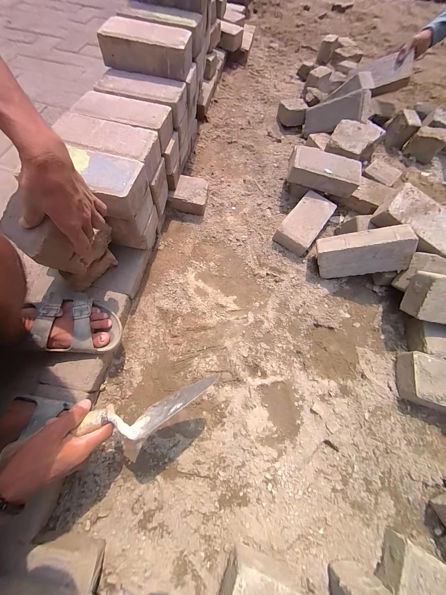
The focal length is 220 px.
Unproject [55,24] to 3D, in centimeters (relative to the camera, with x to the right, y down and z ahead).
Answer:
(-81.8, -133.0, 92.3)

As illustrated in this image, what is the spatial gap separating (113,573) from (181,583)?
113 millimetres

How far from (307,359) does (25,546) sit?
591 mm

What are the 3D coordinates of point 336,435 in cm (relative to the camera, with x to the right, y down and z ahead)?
(23.5, 28.5, 49.2)

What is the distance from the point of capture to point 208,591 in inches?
15.53

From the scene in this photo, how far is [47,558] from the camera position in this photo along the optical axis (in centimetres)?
33.7

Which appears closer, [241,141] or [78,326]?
[78,326]

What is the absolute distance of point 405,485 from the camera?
0.484 meters

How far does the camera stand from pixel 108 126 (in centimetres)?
42.9

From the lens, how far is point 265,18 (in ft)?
3.943

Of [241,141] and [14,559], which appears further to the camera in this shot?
[241,141]

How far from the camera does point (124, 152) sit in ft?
1.336

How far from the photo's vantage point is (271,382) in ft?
1.720

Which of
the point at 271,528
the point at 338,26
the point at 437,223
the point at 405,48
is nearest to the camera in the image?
the point at 271,528

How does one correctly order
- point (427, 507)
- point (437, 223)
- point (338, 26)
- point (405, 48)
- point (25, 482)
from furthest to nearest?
point (338, 26) → point (405, 48) → point (437, 223) → point (427, 507) → point (25, 482)

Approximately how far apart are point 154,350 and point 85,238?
0.296 meters

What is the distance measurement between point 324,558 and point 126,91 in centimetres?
103.6

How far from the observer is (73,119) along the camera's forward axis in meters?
0.419

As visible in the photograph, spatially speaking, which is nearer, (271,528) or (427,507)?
(271,528)

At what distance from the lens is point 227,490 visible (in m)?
0.443

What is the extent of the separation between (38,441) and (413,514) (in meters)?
0.667

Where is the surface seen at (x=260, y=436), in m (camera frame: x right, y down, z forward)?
(0.074, 0.284, 0.478)

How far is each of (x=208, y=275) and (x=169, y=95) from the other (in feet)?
1.478
